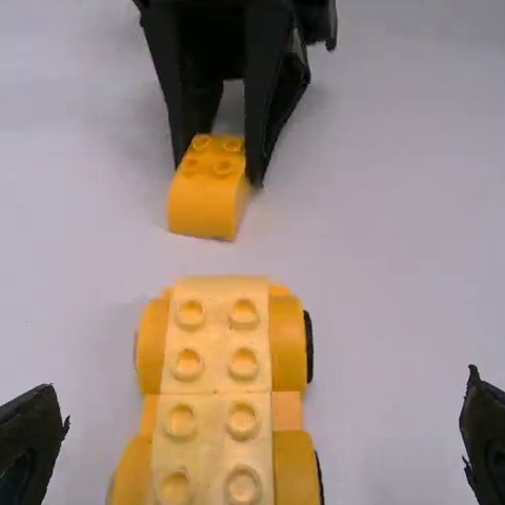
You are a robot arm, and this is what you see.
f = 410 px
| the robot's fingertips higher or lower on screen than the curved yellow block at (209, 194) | lower |
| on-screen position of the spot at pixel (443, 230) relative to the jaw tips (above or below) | above |
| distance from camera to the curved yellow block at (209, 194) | 189 mm |
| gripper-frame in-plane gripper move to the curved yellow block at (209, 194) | 23 mm to the left, 15 mm up |
